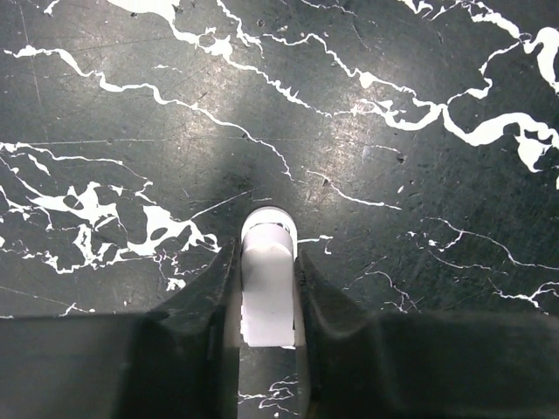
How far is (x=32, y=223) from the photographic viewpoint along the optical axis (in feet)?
0.544

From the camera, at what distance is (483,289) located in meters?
0.196

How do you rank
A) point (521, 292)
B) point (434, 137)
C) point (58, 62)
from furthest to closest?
point (521, 292) > point (434, 137) > point (58, 62)

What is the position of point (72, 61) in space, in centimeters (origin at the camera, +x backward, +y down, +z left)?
(-15.0, -6.7, 8.9)

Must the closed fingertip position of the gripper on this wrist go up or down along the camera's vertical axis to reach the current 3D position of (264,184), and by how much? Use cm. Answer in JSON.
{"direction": "up", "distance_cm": 3.2}

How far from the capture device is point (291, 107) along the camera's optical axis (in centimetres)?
16.3

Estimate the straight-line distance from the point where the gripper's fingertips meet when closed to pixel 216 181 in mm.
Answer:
47

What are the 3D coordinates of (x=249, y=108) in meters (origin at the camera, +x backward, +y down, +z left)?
(-0.162, -0.049, 0.011)

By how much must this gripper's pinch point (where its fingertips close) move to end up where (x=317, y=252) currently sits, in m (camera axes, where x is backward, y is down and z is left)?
(-0.032, 0.003, -0.025)

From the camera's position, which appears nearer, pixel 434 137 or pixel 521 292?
pixel 434 137

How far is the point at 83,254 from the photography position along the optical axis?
0.171 meters

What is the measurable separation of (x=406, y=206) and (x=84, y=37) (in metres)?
0.173

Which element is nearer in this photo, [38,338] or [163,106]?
[38,338]

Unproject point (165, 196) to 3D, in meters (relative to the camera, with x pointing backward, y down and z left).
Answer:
(-0.168, -0.007, 0.053)

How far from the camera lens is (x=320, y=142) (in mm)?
168

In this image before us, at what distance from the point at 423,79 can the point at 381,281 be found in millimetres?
106

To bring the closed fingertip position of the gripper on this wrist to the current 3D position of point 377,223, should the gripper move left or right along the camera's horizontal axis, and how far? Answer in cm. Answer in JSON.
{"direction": "right", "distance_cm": 5.7}

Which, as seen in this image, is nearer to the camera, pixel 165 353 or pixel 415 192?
pixel 165 353

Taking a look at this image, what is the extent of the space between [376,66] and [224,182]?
0.091 meters

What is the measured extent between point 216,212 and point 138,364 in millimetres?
143

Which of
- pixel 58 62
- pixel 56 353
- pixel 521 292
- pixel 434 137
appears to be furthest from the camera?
pixel 521 292

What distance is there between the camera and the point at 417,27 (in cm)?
15.9

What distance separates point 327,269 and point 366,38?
115mm

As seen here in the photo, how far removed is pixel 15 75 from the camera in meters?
0.150

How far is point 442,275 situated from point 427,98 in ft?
0.317

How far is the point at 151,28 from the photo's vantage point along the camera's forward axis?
0.150 m

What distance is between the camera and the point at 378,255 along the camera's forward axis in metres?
0.185
